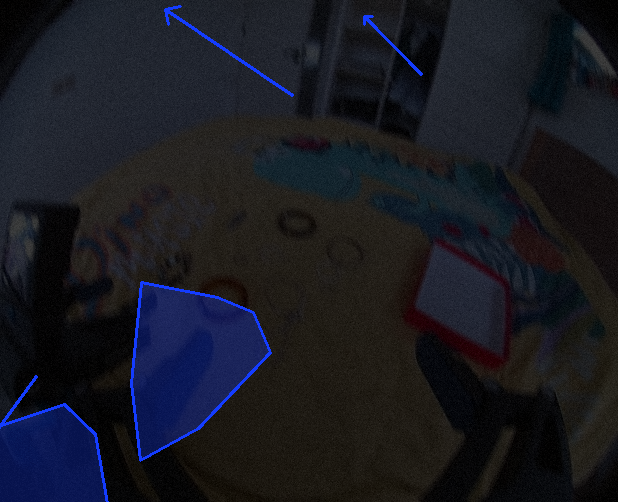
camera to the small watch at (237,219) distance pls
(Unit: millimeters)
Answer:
473 mm
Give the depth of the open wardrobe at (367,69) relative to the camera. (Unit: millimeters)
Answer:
1282 mm
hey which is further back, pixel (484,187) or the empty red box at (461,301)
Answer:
Pixel (484,187)
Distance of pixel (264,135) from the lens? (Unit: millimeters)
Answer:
912 mm
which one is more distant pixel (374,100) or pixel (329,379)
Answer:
Pixel (374,100)
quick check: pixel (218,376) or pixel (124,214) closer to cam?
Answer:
Pixel (218,376)
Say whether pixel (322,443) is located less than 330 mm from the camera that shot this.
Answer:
Yes
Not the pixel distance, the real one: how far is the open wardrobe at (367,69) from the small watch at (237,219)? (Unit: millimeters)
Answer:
1563 mm
